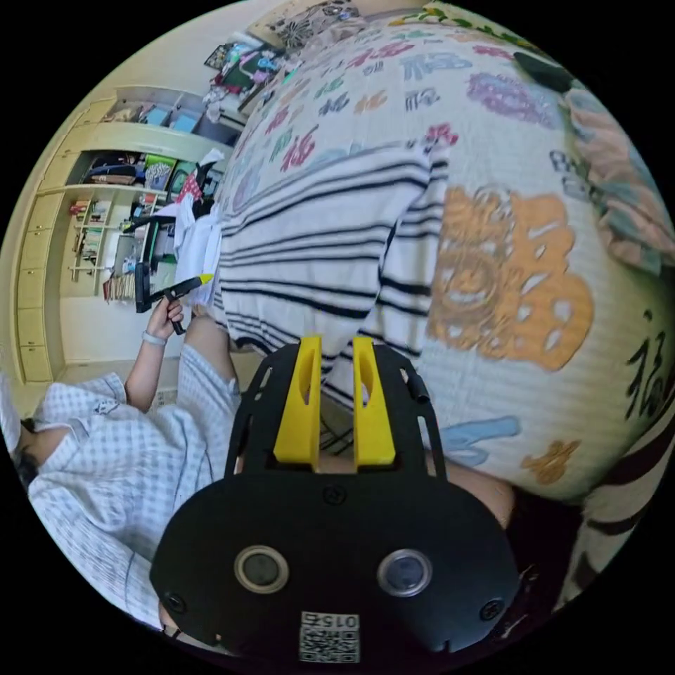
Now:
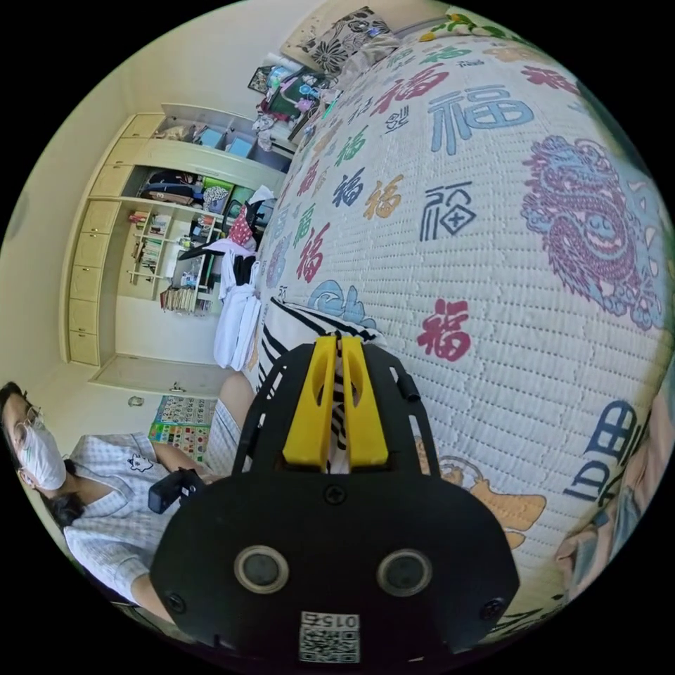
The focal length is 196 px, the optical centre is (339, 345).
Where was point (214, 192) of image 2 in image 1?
[156, 169]
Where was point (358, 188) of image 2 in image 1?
[345, 101]
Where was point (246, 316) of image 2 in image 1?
[211, 246]
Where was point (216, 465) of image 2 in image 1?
[190, 412]
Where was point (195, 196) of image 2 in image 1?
[137, 175]
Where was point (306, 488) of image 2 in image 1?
on the gripper
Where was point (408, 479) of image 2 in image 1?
on the gripper
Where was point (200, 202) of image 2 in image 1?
[142, 181]
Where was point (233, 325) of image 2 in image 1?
[197, 255]
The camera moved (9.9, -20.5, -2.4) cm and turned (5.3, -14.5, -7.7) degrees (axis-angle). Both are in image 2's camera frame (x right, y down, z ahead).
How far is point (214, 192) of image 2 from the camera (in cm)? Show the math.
Same point in image 1: (156, 169)
Lens distortion: too large to triangulate
Depth by eye ≈ 164.3 cm
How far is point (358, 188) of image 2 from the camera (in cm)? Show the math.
Same point in image 1: (345, 101)
Lens distortion: too large to triangulate
Depth by eye ≈ 25.2 cm
